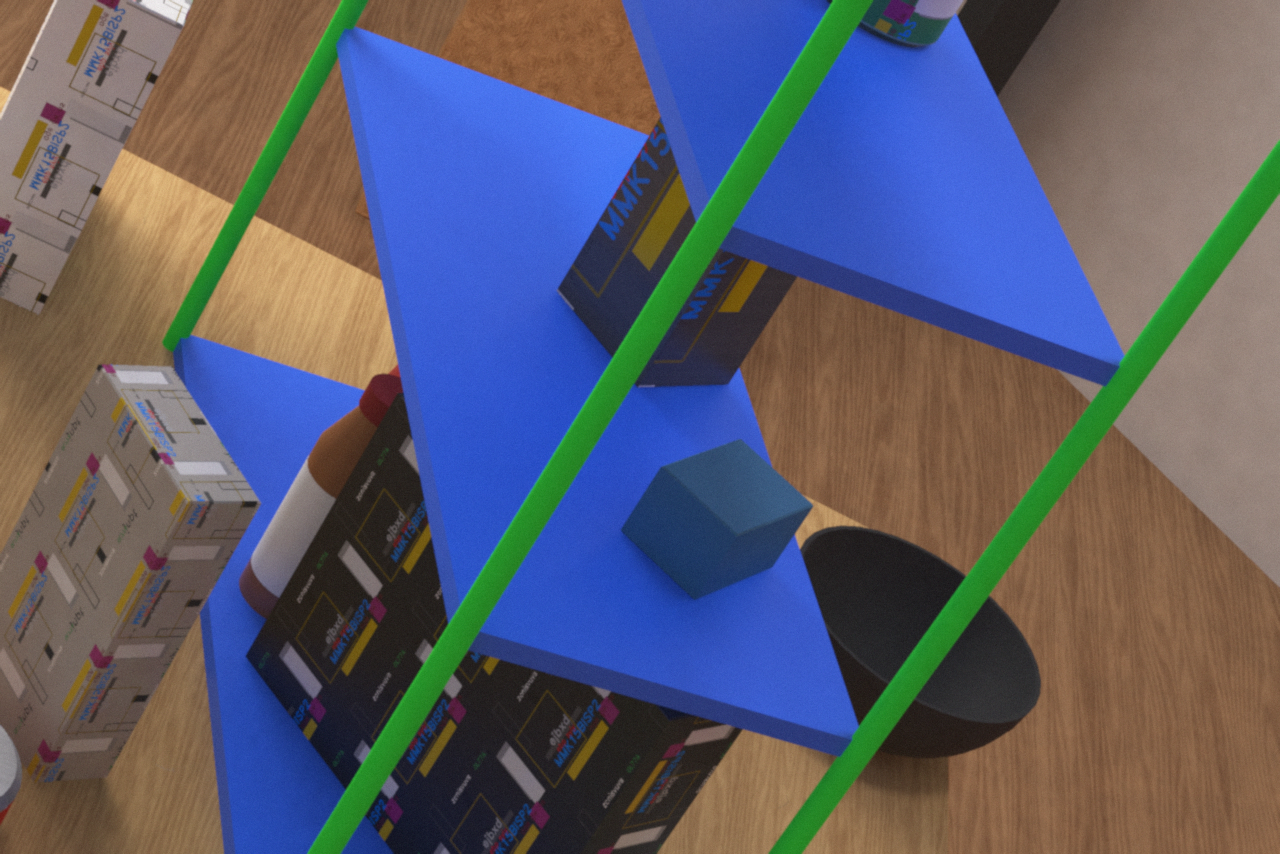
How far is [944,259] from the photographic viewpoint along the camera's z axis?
4.143 feet

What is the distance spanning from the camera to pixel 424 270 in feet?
4.92

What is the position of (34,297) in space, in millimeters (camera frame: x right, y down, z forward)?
(-323, -69, 1717)

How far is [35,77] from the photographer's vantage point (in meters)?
1.65

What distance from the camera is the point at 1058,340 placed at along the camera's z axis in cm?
125.6

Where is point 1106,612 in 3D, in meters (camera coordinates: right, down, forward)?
(0.583, 0.232, 4.028)

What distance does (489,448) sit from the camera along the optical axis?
1.40m

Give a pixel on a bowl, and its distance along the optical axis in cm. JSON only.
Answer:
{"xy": [888, 622], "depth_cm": 186.5}

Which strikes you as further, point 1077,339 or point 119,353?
point 119,353

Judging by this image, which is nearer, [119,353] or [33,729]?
[33,729]

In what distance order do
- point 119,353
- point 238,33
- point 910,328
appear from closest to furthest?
point 119,353 → point 238,33 → point 910,328

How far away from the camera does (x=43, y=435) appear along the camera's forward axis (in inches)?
64.60

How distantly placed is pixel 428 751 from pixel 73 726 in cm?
16.5

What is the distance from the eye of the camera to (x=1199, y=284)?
1240mm

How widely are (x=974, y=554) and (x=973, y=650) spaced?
213.3 centimetres

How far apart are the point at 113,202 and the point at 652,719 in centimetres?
61.3

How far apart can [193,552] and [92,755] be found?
0.12 m

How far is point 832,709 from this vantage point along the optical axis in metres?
1.38
